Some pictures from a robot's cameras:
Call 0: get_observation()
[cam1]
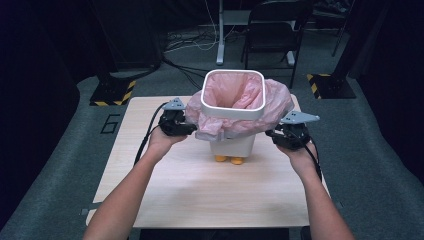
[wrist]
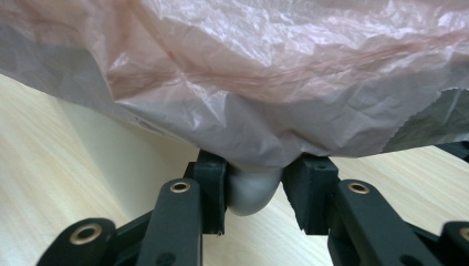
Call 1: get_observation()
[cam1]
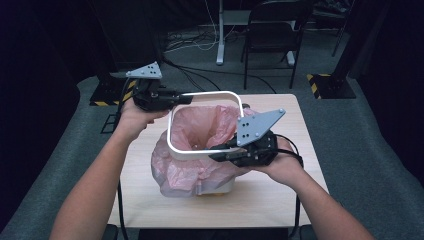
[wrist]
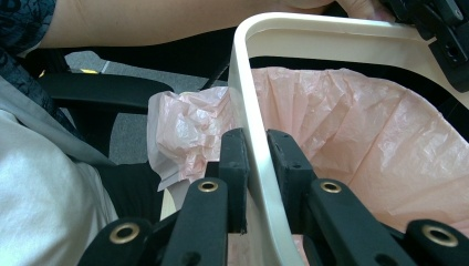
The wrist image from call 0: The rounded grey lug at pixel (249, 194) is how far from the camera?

8.8 cm.

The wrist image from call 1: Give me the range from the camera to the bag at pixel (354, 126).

20.6 cm.

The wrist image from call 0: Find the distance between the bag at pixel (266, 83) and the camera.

7.0 cm.

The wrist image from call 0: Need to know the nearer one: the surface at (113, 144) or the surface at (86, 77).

The surface at (86, 77).

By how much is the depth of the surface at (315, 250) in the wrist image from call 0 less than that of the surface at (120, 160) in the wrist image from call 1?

85.2 cm.

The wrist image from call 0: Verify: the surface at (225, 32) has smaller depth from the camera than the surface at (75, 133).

Yes.

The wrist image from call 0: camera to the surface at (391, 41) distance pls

6.9 cm.

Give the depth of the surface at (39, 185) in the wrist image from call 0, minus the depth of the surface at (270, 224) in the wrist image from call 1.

21.2 cm.

